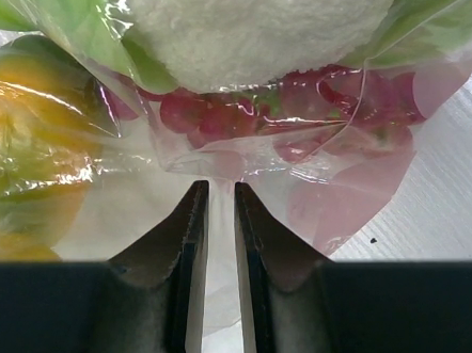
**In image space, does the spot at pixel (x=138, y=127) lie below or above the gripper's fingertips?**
above

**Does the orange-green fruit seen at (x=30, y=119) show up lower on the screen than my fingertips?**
no

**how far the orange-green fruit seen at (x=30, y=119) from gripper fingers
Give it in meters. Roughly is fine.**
0.08 meters

